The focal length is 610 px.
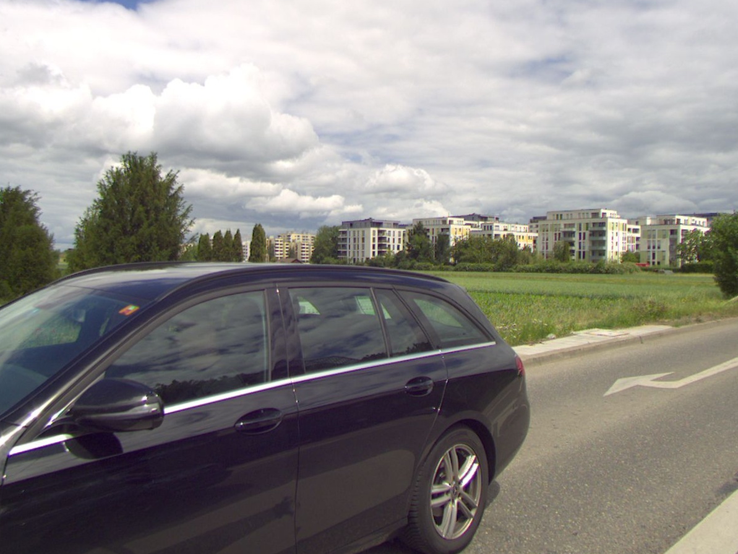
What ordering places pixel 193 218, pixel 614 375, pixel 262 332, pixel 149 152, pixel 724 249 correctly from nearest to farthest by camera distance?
1. pixel 262 332
2. pixel 614 375
3. pixel 149 152
4. pixel 193 218
5. pixel 724 249

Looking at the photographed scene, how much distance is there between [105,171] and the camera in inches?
633

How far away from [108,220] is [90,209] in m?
4.37

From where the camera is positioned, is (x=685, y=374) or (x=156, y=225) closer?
(x=685, y=374)

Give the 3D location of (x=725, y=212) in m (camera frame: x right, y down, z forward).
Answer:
(13.49, -2.43, 25.97)

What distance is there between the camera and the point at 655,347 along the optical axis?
1142 cm

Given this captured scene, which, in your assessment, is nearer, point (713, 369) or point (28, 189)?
point (713, 369)

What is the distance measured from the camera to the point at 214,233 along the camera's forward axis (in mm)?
30606

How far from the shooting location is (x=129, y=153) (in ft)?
54.3

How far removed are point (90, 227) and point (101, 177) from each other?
13.1 feet

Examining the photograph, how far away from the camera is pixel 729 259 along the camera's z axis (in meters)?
24.8

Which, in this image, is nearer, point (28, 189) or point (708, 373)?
point (708, 373)

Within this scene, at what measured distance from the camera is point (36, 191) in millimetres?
30085

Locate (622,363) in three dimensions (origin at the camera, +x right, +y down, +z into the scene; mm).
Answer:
(3545, 1181, 9509)

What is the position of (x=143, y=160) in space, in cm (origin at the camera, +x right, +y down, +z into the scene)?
(-674, -331, 1735)

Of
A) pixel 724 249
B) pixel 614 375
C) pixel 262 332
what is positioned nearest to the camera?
pixel 262 332

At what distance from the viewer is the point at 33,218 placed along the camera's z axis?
28.1 metres

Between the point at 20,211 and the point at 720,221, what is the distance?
30138 millimetres

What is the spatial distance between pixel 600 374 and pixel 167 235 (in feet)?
40.5

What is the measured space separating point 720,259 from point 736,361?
17.3 meters

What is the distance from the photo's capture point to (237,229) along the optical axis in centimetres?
2938

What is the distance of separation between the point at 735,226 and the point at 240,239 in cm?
2027

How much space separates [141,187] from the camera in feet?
53.8
